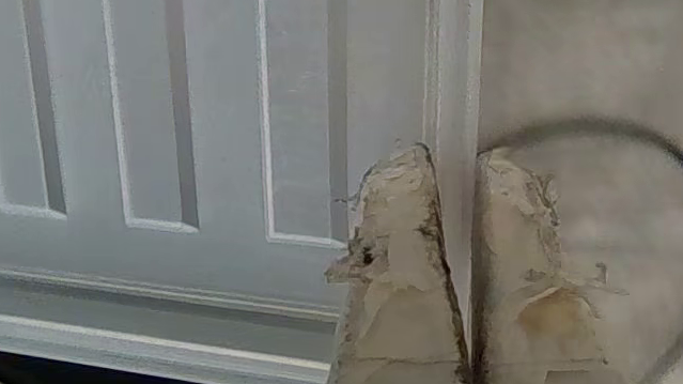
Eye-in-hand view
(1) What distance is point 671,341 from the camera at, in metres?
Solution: approximately 0.544 metres
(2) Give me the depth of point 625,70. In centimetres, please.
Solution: approximately 46.5 centimetres
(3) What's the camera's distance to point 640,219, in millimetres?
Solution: approximately 504 millimetres
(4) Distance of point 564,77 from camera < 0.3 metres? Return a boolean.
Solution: false
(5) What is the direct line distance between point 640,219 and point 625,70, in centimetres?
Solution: approximately 11.6 centimetres
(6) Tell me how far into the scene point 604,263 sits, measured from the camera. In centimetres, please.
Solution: approximately 52.2 centimetres
